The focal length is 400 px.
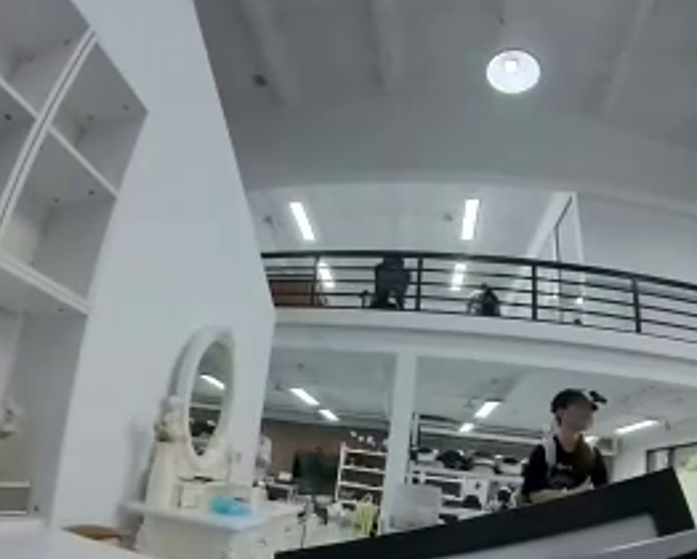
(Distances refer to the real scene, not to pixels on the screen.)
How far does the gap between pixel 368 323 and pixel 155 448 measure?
3.32 m

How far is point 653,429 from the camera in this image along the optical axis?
224.19 inches

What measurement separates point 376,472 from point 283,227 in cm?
388.4

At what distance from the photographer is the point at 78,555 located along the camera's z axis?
1.599ft

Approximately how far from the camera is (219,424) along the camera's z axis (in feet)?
6.13

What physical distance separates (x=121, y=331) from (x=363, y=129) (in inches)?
189.66

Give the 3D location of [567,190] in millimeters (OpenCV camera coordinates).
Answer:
(2720, -1234, 5130)

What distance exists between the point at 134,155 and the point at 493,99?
532.9cm

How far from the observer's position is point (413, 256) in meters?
5.05

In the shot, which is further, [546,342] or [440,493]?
[546,342]

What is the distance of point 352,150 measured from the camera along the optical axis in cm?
545.5

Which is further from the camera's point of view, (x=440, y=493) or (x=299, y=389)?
(x=299, y=389)

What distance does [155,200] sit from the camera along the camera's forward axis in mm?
1501

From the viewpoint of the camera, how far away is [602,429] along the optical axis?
5779 millimetres

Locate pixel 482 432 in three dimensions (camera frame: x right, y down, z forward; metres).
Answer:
(1.935, 2.015, 5.292)

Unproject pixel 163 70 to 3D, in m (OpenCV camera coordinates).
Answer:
(-0.694, -0.886, 1.571)

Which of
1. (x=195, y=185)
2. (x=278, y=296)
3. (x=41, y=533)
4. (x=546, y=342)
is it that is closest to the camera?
(x=41, y=533)

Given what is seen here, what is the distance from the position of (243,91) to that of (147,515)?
546.8 cm

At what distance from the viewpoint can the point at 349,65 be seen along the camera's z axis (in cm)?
520.9

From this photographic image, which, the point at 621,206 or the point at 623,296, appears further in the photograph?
the point at 621,206

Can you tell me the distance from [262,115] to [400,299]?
313.0 cm

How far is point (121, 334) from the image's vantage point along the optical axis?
124.2cm

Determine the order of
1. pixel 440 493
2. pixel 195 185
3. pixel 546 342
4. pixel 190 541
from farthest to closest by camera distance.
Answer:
pixel 546 342
pixel 440 493
pixel 195 185
pixel 190 541
